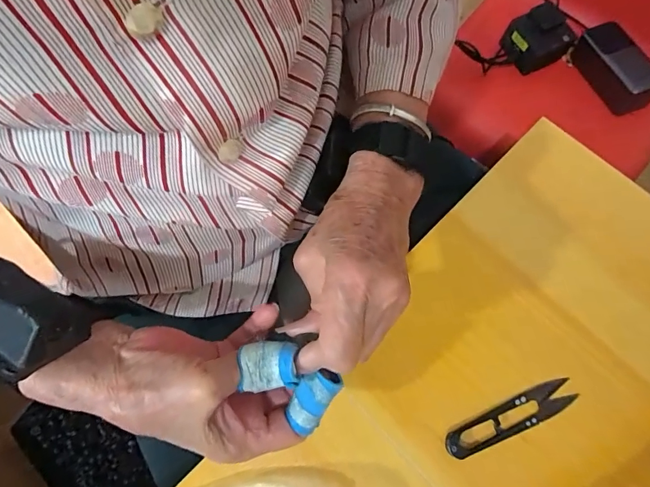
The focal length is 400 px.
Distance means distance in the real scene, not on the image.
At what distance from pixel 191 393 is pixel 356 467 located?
0.152 metres

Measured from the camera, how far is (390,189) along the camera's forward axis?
0.244 meters

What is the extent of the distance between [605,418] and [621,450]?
23mm

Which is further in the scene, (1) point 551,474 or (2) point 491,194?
(2) point 491,194

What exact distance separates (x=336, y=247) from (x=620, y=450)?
262mm

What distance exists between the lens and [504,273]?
32.4 centimetres

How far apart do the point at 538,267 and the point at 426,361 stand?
12.1 centimetres

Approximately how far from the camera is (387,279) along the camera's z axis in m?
0.204

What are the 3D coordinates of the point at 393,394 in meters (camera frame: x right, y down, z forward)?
(0.051, 0.112, 0.296)

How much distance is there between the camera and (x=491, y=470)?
0.913ft

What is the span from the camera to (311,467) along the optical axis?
0.952 ft

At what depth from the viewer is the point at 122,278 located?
306mm

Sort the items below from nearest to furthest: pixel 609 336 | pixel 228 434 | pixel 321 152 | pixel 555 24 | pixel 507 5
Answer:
pixel 228 434 < pixel 321 152 < pixel 609 336 < pixel 555 24 < pixel 507 5

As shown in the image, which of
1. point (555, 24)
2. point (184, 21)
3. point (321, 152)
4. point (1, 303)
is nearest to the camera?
point (184, 21)

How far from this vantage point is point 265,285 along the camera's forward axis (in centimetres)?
36.8

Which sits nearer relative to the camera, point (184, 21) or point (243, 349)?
point (184, 21)

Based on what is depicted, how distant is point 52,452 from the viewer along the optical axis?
0.684m

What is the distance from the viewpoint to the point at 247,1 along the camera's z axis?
0.540 feet

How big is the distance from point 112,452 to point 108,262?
55.2 cm

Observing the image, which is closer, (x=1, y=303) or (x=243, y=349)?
(x=1, y=303)

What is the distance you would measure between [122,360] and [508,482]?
264 mm

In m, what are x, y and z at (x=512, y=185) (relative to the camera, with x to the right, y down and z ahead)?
(0.160, -0.050, 0.338)

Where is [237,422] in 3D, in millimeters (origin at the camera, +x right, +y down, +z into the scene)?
(-48, 99, 224)
